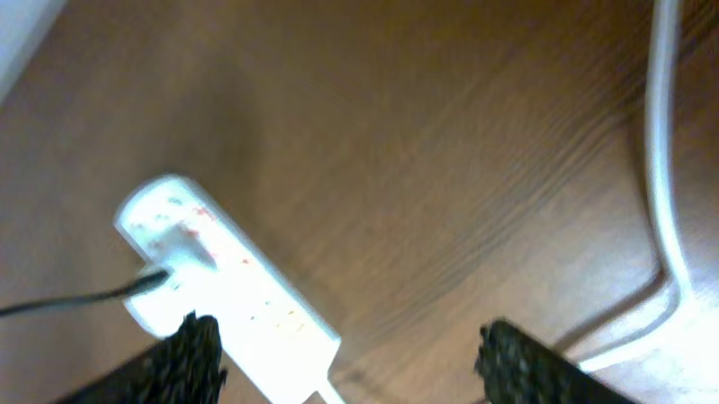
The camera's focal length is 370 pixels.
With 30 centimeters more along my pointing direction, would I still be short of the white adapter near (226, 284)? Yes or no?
no
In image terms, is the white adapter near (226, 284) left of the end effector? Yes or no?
yes
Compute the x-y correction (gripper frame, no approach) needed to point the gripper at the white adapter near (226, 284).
9.7 centimeters to the left, 9.8 centimeters down
